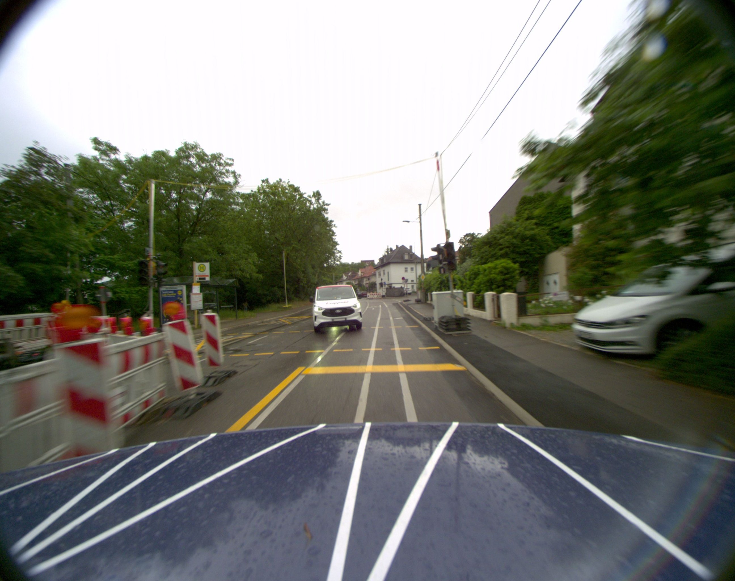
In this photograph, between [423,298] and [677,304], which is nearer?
[677,304]

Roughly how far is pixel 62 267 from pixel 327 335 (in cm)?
1049

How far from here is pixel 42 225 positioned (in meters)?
8.95

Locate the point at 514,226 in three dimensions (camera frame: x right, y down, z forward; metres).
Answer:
(9.87, -4.53, 17.45)

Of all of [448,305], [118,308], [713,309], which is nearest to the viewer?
[713,309]

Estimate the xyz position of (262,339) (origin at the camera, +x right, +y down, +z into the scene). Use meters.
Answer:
(-4.29, 1.86, 10.44)

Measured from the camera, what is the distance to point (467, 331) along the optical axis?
26.5ft

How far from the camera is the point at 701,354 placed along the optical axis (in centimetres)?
322

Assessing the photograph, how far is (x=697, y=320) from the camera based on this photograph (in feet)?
13.1

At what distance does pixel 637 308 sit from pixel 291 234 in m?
33.3

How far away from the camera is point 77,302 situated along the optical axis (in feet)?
40.8

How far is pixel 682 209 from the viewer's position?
8.65 feet

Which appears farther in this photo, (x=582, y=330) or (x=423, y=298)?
(x=423, y=298)

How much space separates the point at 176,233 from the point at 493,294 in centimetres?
2299

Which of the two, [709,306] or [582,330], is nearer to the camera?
[709,306]

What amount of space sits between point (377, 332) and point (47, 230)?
12.3 m

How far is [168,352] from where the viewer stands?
371 cm

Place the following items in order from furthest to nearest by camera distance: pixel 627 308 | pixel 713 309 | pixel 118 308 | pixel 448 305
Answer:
pixel 118 308 > pixel 448 305 > pixel 627 308 > pixel 713 309

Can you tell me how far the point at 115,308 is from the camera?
52.3ft

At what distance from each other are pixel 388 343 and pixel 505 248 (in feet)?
39.8

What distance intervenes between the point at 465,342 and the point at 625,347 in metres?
3.69

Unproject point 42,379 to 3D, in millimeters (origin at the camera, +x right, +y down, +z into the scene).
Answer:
(-2366, 623, 1869)

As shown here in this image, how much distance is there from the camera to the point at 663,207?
8.97 feet
